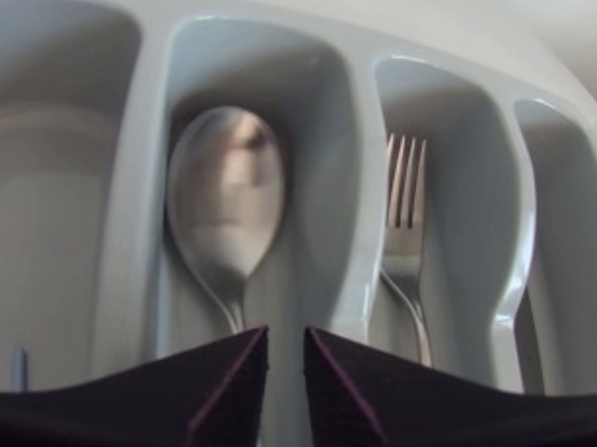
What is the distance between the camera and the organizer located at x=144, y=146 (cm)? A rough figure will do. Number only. 10
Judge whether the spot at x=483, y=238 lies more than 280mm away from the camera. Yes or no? no
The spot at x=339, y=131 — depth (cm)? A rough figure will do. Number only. 13
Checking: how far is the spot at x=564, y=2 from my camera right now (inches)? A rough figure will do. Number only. 18
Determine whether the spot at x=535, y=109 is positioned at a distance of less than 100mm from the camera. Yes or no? no
